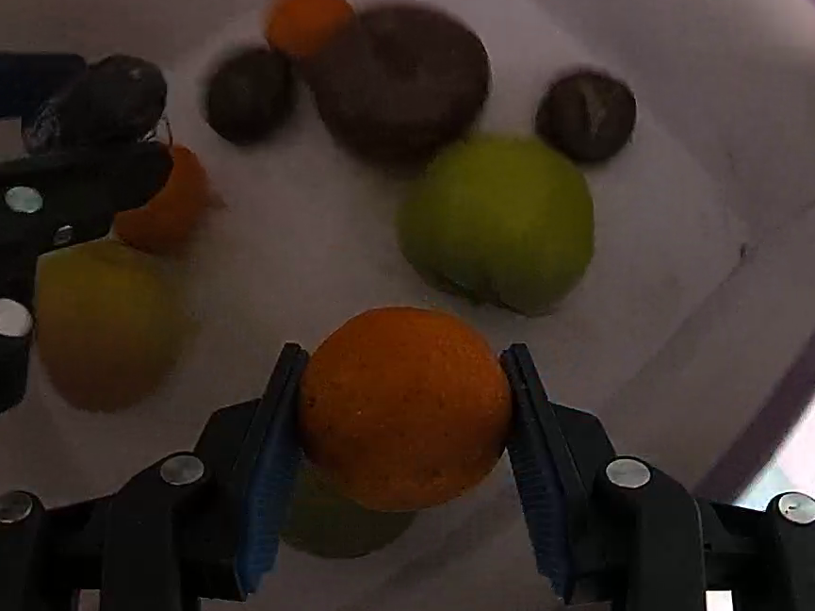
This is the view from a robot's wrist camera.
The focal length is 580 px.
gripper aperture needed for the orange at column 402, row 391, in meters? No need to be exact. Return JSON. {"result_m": 0.04}
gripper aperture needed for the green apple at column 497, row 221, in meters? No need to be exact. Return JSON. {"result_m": 0.06}
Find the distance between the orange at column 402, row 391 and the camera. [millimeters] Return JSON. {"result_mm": 95}
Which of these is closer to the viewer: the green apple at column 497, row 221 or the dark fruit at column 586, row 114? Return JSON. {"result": "green apple"}
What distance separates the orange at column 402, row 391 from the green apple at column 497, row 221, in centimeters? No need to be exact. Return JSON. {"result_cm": 8}
